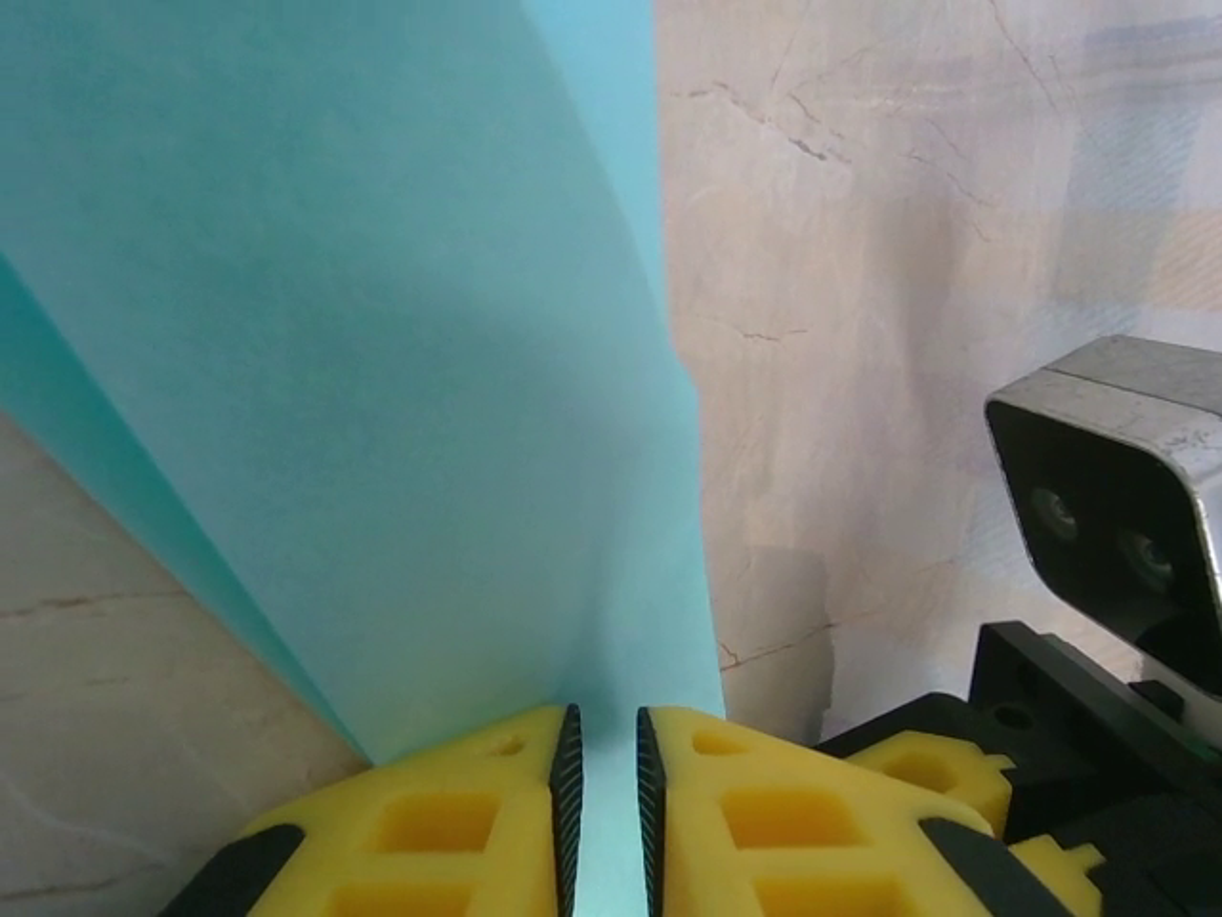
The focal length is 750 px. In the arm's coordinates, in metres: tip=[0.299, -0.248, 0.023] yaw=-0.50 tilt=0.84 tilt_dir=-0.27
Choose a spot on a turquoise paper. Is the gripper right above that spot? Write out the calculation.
Turquoise paper: at (380, 381)
Going straight down, the gripper lands at: (578, 728)
Offset right in the picture ≈ -0.022 m
Offset up in the picture ≈ 0.048 m
Picture right, in the arm's axes = (cos(yaw), sin(yaw)) = (cos(-0.50), sin(-0.50)) = (0.878, -0.479)
Picture up, in the arm's axes = (-sin(yaw), cos(yaw)) = (0.479, 0.878)
Move = offset right × picture right + offset up × picture up = -0.022 × (0.878, -0.479) + 0.048 × (0.479, 0.878) = (0.004, 0.053) m
New position = tip + move = (0.299, -0.248) + (0.004, 0.053) = (0.303, -0.195) m
Distance to move = √(0.004² + 0.053²) = 0.053 m
Lined up (within 0.02 m)? 0.053 ≥ 0.02, so no
